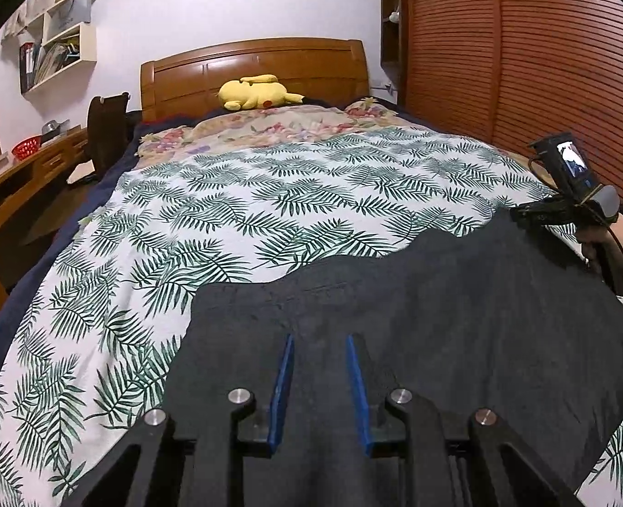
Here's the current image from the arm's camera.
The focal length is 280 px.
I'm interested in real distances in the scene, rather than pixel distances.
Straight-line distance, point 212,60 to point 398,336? I'd say 71.0 inches.
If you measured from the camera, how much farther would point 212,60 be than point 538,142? Point 212,60 is farther by 43.4 inches.
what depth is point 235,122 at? 49.5 inches.
